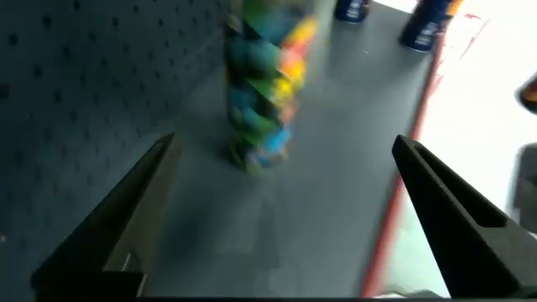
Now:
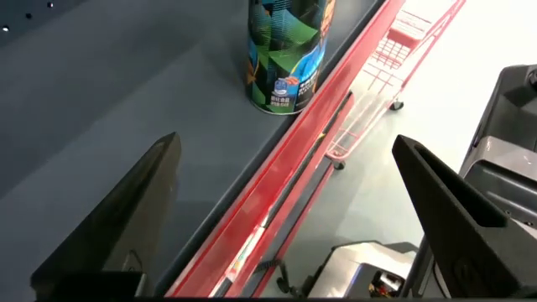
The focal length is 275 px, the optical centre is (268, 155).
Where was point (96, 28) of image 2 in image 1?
hidden
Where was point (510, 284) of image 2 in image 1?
on the gripper
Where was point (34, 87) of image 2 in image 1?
hidden
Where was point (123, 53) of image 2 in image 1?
[183, 204]
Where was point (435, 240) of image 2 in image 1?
on the gripper
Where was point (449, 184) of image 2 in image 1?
on the gripper
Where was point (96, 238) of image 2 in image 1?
on the gripper
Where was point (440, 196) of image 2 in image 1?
on the gripper
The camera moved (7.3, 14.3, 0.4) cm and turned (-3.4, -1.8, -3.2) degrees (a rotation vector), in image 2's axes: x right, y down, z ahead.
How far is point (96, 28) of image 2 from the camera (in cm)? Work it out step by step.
In image 1: hidden, so can't triangulate
Depth by eye ≈ 31.7 cm
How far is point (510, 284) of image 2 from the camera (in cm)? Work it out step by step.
In image 1: it moves with the camera, so can't triangulate
Depth by eye ≈ 6.7 cm
